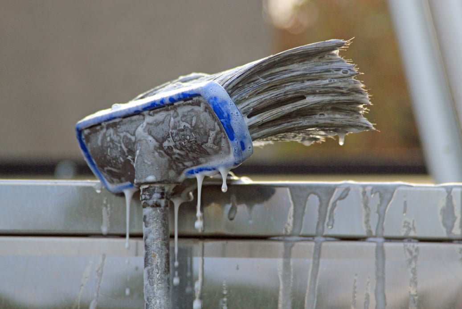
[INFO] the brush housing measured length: 0.163 m
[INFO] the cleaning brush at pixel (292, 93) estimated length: 0.236 m
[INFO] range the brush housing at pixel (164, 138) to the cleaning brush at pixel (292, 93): 0.136 m
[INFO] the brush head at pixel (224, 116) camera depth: 0.785 m
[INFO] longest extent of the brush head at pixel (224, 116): 0.282 m
